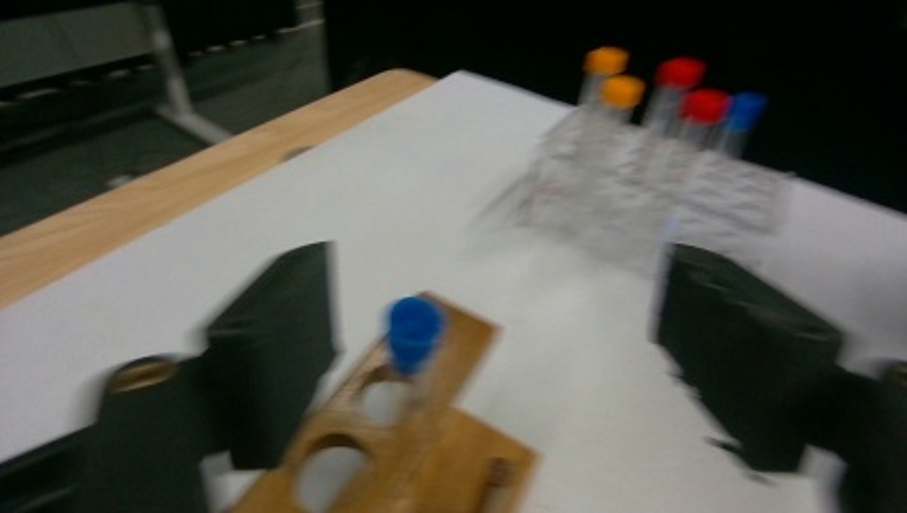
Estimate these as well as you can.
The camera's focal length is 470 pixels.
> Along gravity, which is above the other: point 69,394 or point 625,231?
point 625,231
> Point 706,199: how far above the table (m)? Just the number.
0.068
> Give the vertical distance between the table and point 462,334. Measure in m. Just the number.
0.085
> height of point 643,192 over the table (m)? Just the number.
0.062
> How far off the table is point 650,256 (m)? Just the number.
0.017
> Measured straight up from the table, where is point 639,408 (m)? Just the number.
0.000
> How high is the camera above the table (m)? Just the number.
0.220
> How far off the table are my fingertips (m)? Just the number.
0.139
